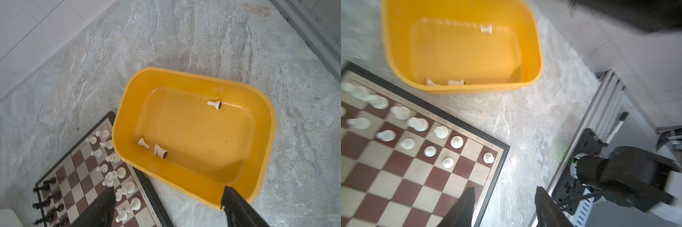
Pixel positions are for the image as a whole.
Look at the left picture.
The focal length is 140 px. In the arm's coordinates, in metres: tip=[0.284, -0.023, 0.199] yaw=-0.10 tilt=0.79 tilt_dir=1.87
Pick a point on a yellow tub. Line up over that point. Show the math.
Yellow tub: at (192, 77)
Where the gripper would land: (204, 167)
Error right in the image ≈ -0.002 m
Error up in the image ≈ 0.137 m
Image right, in the arm's axes = (cos(yaw), sin(yaw)) = (cos(-0.10), sin(-0.10)) = (0.995, -0.100)
Image up, in the arm's axes = (-sin(yaw), cos(yaw)) = (0.100, 0.995)
Move = error right · image right + error up · image up = -0.002 · (0.995, -0.100) + 0.137 · (0.100, 0.995) = (0.012, 0.137) m
New position = tip + move = (0.284, -0.023) + (0.012, 0.137) = (0.296, 0.114) m
Length of the move = √(0.012² + 0.137²) = 0.138 m
Lined up before moving (within 0.02 m)? 0.138 ≥ 0.02, so no
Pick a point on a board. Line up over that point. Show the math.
Board: at (81, 175)
Where the gripper would land: (204, 167)
Error right in the image ≈ -0.285 m
Error up in the image ≈ -0.022 m
Image right, in the arm's axes = (cos(yaw), sin(yaw)) = (cos(-0.10), sin(-0.10)) = (0.995, -0.100)
Image up, in the arm's axes = (-sin(yaw), cos(yaw)) = (0.100, 0.995)
Move = error right · image right + error up · image up = -0.285 · (0.995, -0.100) + (-0.022) · (0.100, 0.995) = (-0.286, 0.007) m
New position = tip + move = (0.284, -0.023) + (-0.286, 0.007) = (-0.002, -0.016) m
Length of the move = √((-0.286)² + 0.007²) = 0.286 m
Lined up before moving (within 0.02 m)? 0.286 ≥ 0.02, so no
